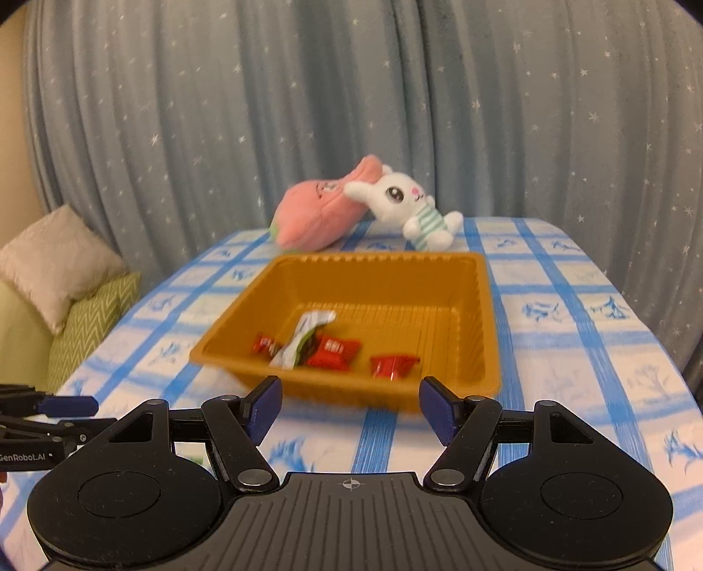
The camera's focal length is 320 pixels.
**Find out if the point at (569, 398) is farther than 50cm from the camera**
no

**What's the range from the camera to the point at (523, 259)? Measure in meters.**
0.488m

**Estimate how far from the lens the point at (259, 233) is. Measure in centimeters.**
79.1cm

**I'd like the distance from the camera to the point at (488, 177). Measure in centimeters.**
63.8cm

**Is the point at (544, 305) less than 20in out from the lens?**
yes

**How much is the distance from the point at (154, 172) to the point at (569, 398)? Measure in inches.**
42.8in

